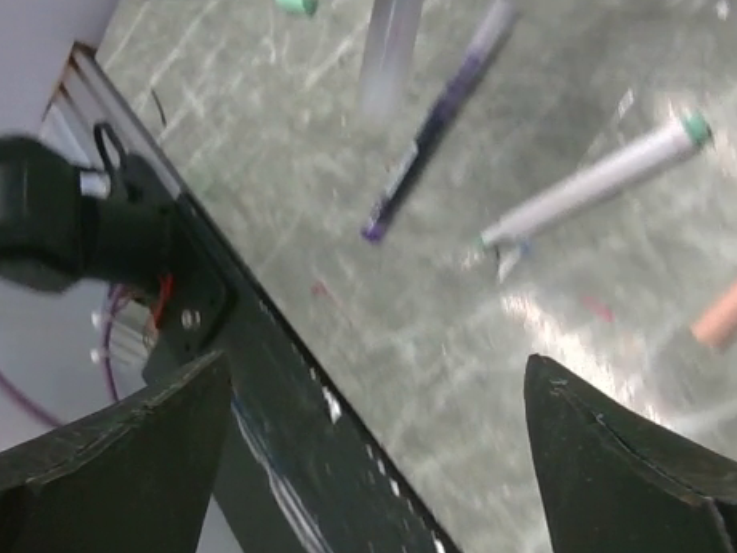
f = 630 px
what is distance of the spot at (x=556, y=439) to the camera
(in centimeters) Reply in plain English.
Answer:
The depth of the spot at (x=556, y=439) is 11.8 centimeters.
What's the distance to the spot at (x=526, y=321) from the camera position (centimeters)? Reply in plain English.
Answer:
The camera depth at the spot at (x=526, y=321) is 28.7 centimeters.
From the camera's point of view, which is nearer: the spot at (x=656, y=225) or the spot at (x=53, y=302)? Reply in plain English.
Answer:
From the camera's viewpoint, the closer of the spot at (x=656, y=225) and the spot at (x=53, y=302) is the spot at (x=656, y=225).
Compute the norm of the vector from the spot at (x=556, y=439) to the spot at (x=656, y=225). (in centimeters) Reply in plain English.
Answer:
The spot at (x=556, y=439) and the spot at (x=656, y=225) sit about 16.8 centimeters from each other.
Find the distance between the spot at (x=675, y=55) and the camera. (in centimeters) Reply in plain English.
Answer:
Relative to the camera, the spot at (x=675, y=55) sits at a depth of 25.9 centimeters.
